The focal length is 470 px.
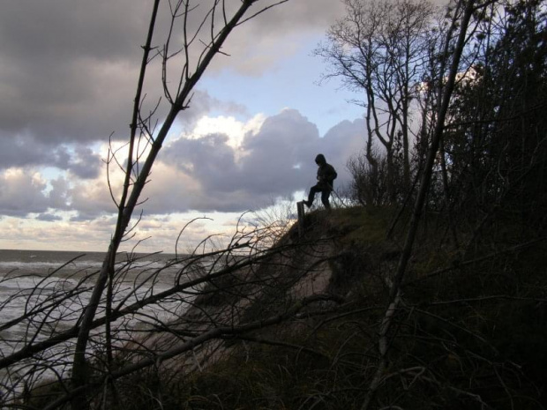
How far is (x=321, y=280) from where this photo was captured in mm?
8930

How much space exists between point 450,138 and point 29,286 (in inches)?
605

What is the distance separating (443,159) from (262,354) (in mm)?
4003

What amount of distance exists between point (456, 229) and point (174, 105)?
17.8 ft

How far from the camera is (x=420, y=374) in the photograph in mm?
2578

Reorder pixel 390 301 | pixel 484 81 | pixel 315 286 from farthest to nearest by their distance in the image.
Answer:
pixel 315 286 > pixel 484 81 > pixel 390 301

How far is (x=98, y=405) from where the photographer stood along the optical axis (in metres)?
3.22

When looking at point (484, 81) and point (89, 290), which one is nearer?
point (89, 290)

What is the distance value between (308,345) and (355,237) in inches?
212

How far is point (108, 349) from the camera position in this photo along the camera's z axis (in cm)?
296

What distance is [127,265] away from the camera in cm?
329

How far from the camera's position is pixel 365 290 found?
5617mm

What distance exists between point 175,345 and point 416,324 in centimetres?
221

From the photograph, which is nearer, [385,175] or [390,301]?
[390,301]

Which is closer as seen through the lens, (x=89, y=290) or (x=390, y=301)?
(x=89, y=290)

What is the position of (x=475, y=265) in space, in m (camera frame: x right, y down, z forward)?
(2.40, 0.72, 5.61)

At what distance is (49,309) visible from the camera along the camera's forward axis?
126 inches

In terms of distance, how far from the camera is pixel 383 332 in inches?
133

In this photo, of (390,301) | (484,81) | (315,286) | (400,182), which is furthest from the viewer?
(400,182)

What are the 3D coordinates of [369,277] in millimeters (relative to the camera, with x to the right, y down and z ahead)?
(1418, 1072, 7008)

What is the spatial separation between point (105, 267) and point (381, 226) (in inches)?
323

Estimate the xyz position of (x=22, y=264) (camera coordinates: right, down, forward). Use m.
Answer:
(-27.55, 6.49, 51.91)

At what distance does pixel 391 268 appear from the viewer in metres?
6.73
